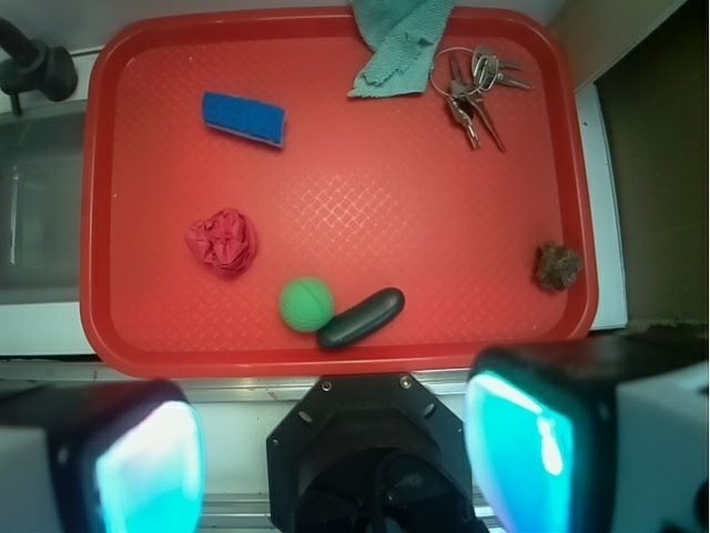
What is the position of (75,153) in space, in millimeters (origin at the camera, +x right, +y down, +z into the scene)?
(-227, -102, 302)

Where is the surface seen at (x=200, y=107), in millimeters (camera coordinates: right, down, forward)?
(-116, -139, 303)

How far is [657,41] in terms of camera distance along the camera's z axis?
0.239 meters

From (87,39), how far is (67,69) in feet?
0.114

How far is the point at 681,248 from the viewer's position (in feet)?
0.808

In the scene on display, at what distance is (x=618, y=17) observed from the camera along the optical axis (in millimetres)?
238

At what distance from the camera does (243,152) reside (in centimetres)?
30.1

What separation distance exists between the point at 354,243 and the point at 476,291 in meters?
0.106

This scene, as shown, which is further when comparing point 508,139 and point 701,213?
point 508,139

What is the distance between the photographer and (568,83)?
0.976 ft

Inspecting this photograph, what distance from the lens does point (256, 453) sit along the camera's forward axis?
0.936ft

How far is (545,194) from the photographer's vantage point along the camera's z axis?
0.992 feet

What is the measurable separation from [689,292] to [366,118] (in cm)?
28.0

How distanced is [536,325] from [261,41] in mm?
334

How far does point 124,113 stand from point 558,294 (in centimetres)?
39.8

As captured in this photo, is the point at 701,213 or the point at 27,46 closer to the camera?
the point at 701,213

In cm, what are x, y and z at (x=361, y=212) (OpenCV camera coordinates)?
(1.9, -4.8, 29.8)

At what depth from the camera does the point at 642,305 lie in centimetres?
28.5

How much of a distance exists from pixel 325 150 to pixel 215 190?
0.315 feet

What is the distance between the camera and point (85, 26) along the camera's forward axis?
11.49 inches

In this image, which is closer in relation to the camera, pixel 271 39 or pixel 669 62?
pixel 669 62
